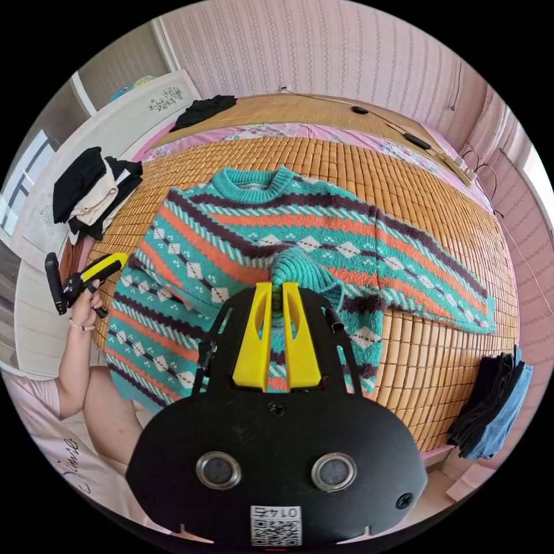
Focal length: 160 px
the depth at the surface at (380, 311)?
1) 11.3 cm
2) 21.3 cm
2
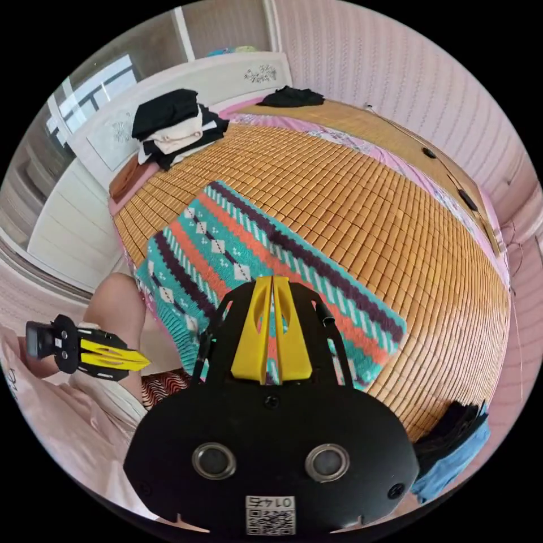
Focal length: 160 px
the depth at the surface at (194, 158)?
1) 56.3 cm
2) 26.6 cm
1
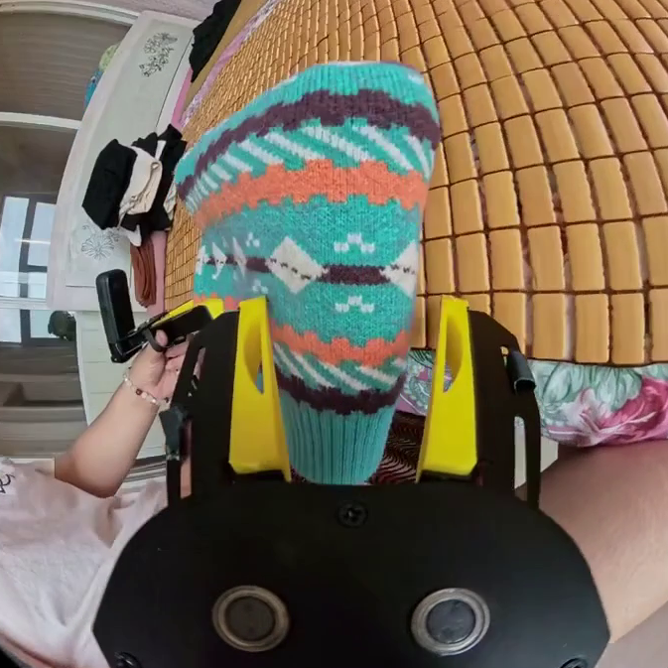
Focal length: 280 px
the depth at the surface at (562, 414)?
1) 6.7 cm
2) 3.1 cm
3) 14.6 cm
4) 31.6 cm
3
